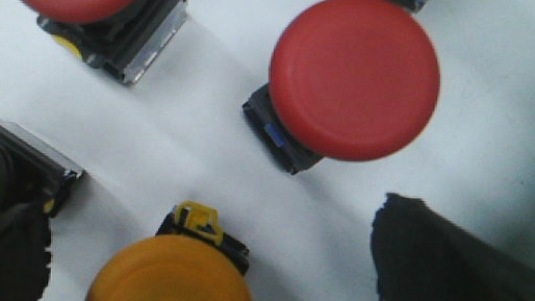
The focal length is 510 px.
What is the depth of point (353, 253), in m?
0.183
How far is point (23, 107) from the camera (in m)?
0.191
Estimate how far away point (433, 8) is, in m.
0.193
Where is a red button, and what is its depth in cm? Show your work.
Position in the image: (356, 75)
Edge pixels: (295, 19), (414, 138)
Size in the image = sqrt((414 - 295)^2 + (138 - 19)^2) = 168 px
Physical size: about 3.7 cm
Depth = focal length * physical size / size in the image = 510 * 3.7 / 168 = 11.2 cm
